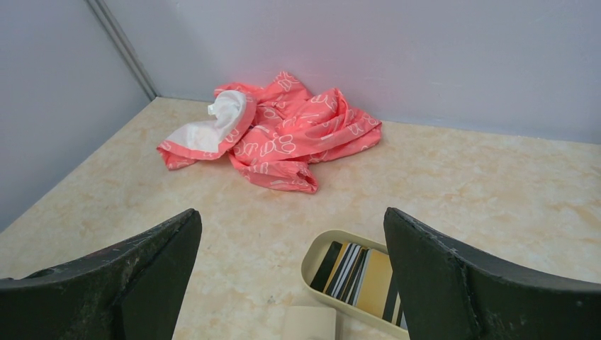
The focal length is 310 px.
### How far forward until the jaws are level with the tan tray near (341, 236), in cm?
14.2 cm

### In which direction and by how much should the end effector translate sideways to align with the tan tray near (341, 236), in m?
right by 0.065 m

